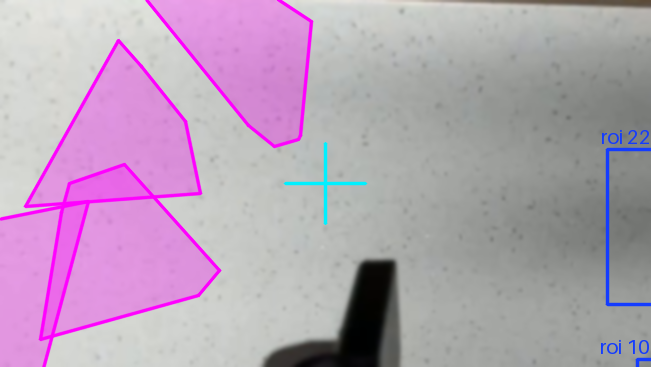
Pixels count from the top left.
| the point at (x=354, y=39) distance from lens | 43.1 centimeters |
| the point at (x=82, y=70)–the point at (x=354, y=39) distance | 14.8 centimeters |
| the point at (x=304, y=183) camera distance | 46.3 centimeters |
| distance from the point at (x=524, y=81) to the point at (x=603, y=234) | 9.8 centimeters |
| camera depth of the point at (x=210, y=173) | 47.2 centimeters |
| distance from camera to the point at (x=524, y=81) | 42.0 centimeters |
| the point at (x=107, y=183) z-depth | 48.6 centimeters |
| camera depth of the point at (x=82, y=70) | 46.6 centimeters |
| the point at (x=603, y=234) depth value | 43.8 centimeters |
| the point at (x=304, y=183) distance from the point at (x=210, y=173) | 5.3 centimeters |
